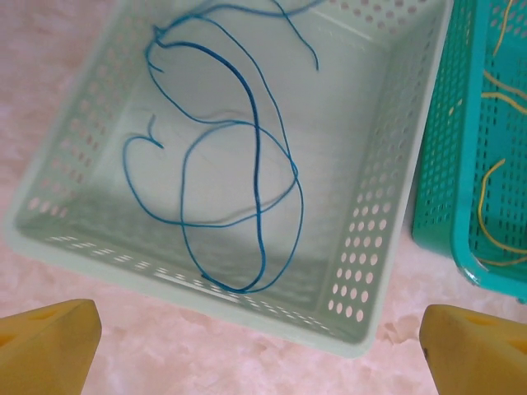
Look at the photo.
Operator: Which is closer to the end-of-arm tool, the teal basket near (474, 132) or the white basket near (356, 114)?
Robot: the teal basket
